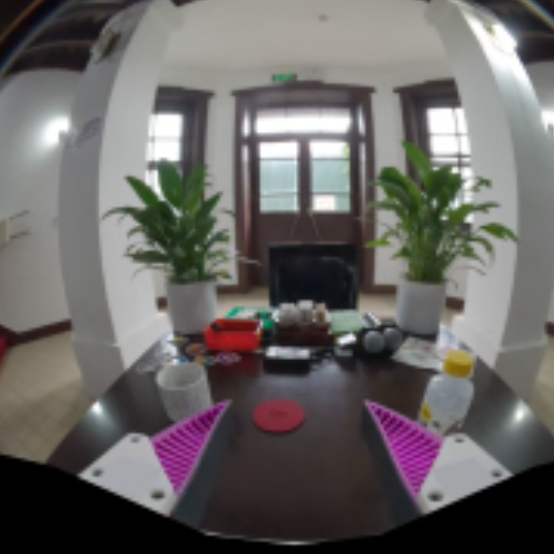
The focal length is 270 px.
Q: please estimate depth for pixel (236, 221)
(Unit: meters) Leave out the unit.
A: 3.56
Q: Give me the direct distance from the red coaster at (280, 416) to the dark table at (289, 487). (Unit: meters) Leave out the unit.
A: 0.15
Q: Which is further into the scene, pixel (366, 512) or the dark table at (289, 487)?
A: dark table at (289, 487)
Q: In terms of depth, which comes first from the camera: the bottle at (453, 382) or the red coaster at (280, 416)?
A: bottle
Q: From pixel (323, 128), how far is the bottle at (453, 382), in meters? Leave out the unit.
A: 3.93
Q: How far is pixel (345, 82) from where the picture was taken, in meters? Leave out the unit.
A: 2.86
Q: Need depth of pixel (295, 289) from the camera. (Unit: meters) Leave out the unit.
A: 1.21
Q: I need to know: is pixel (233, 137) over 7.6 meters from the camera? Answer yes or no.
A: no
